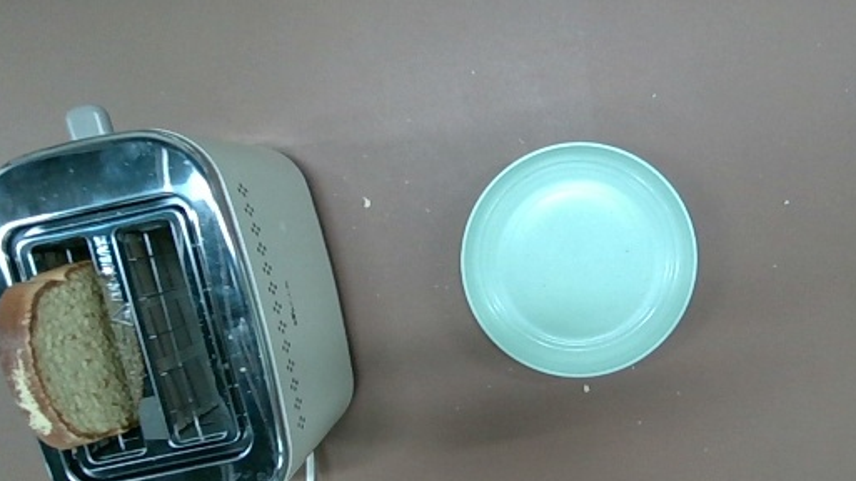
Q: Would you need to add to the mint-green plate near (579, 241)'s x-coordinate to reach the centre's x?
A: no
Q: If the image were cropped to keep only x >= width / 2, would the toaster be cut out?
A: yes
